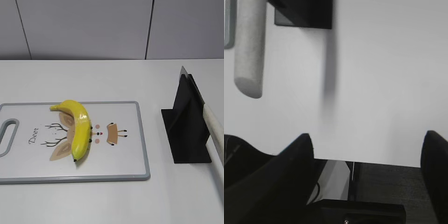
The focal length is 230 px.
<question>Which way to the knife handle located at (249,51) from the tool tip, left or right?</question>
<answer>left</answer>
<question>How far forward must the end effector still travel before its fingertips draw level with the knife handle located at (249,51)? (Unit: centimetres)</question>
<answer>7.8 centimeters</answer>
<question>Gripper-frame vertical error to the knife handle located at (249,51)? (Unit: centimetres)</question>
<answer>up 3.6 centimeters</answer>
